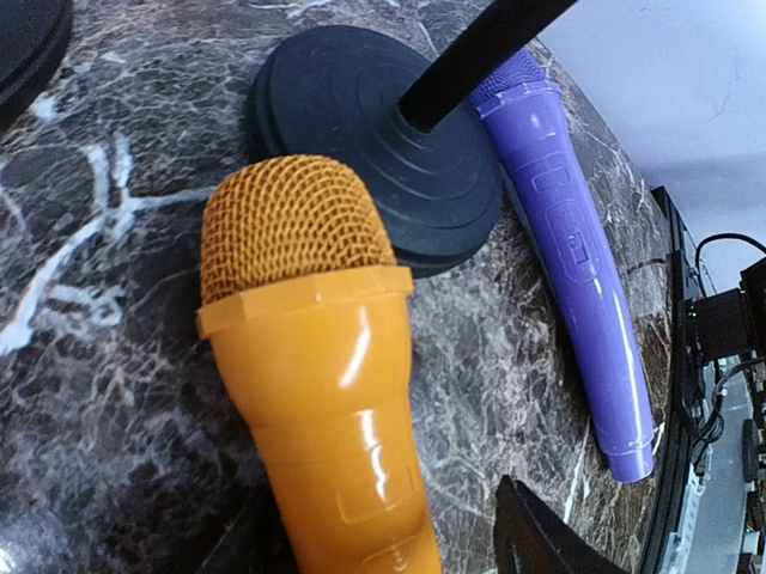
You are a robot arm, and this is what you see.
am i left of the orange mic
Yes or no? No
